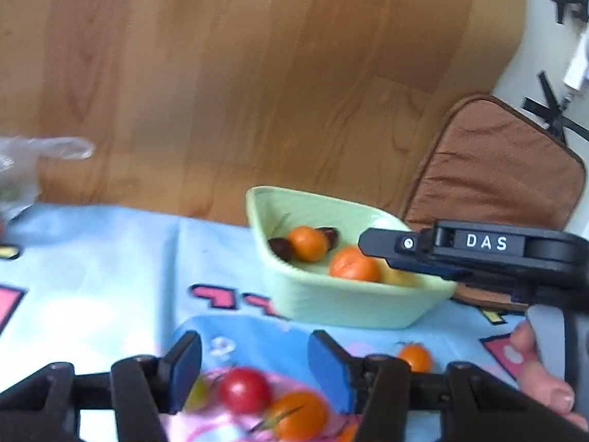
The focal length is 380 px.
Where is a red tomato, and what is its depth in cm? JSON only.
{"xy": [245, 389], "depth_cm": 19.8}
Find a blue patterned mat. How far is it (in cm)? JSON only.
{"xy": [86, 267], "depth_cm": 28.2}
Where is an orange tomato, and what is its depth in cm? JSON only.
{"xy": [300, 414], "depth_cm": 18.8}
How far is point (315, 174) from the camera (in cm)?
45.2
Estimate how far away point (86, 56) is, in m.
0.337
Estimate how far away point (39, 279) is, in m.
0.254
